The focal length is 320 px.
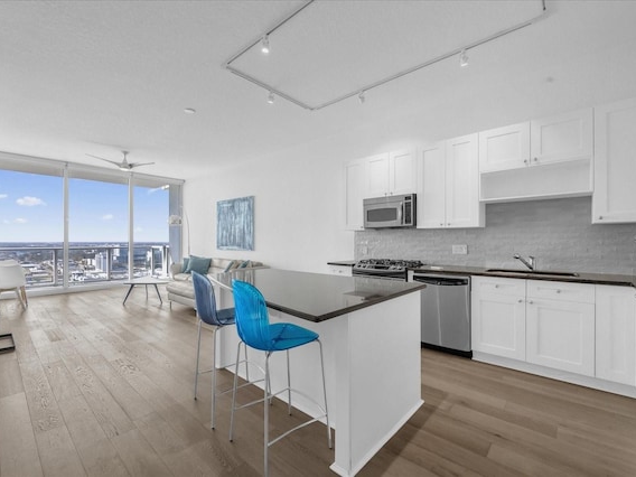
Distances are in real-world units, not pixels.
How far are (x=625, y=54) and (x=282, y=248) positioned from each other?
16.1 feet

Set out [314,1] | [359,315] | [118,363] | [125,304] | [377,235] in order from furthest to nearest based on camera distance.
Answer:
[125,304], [377,235], [118,363], [314,1], [359,315]

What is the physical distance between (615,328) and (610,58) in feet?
7.76

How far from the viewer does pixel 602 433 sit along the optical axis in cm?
202

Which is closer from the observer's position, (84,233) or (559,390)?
(559,390)

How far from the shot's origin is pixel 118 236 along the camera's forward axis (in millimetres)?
7559

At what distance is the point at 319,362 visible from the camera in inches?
83.9

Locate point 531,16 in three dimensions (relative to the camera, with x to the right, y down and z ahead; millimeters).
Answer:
(1578, -1644, 2346)

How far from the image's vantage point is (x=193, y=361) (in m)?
3.21

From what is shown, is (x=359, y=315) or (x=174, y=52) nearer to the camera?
(x=359, y=315)

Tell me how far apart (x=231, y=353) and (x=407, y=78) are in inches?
127

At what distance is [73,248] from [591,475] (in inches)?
341

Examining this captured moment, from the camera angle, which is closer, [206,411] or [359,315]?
[359,315]

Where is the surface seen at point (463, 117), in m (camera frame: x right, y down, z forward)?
(1.70, -1.42, 3.71)

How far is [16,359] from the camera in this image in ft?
10.6

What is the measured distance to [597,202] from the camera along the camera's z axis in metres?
2.71

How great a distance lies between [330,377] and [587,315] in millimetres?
2170

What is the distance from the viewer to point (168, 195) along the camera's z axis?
28.4ft

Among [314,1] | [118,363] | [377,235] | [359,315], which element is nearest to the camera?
[359,315]

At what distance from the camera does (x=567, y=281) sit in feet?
8.62

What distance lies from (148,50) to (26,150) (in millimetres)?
5047

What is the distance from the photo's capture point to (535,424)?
2111 millimetres

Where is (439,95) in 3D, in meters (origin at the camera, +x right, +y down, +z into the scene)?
(1.41, -1.66, 3.69)
